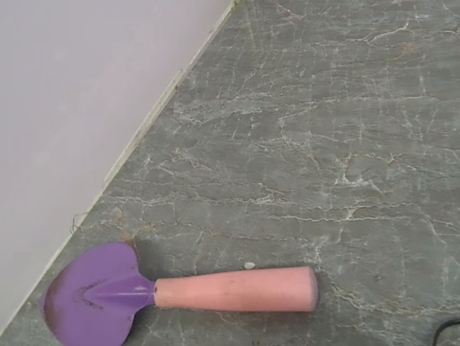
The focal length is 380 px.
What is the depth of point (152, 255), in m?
0.300
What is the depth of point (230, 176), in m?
0.327
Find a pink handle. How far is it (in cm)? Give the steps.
Pixel: (267, 288)
Edge pixels: (155, 289), (317, 289)
Apparent size = 317 - 155 = 162 px
Physical size ~ 10.2 cm
Depth = focal length * physical size / apparent size = 380 * 10.2 / 162 = 23.9 cm
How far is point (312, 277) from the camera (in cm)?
23.3
